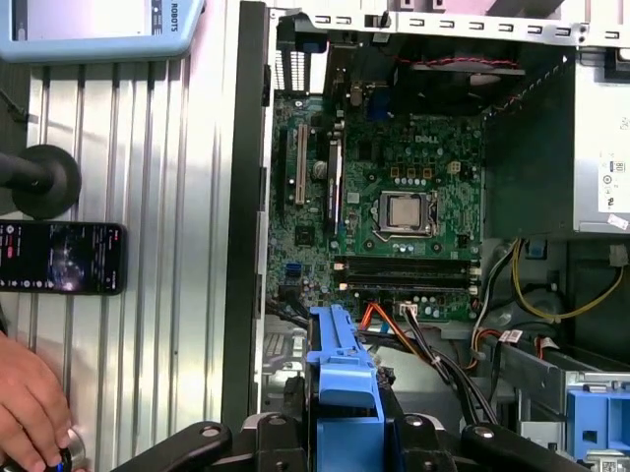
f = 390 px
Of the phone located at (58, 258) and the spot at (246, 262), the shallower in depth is the spot at (246, 262).
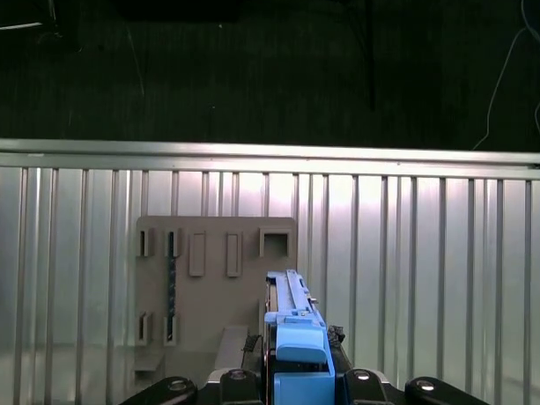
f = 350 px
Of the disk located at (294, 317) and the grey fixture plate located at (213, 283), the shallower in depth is the disk.
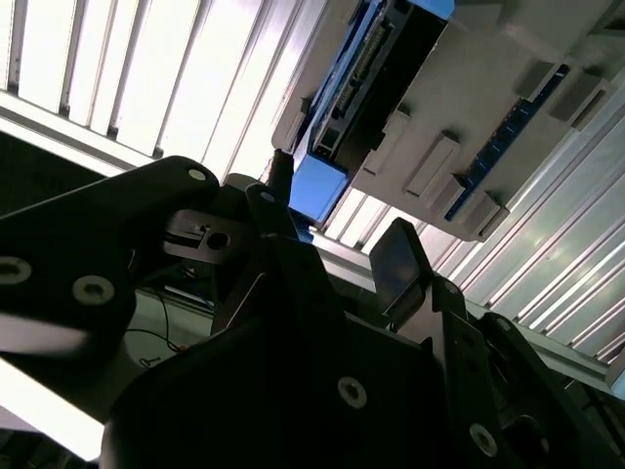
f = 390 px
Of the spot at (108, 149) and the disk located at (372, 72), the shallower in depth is the disk located at (372, 72).
